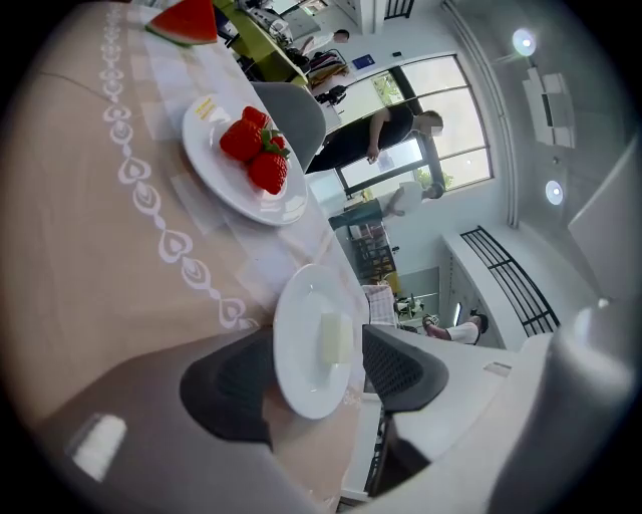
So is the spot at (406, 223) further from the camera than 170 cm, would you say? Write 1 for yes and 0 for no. 1
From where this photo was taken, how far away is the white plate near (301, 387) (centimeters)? ~11 cm.
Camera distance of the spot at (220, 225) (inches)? ~3 in.
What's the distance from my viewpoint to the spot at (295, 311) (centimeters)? ~12 cm.
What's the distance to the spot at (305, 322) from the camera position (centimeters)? ~13 cm.
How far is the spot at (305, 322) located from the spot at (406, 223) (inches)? ~169 in.
